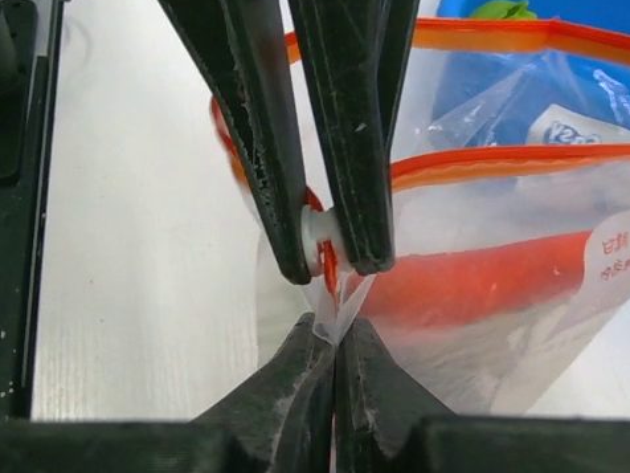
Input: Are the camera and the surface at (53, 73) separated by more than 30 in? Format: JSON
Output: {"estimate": false}
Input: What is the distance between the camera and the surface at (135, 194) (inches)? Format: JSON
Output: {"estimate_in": 16.5}
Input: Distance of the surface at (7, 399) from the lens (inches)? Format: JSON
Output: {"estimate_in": 12.9}
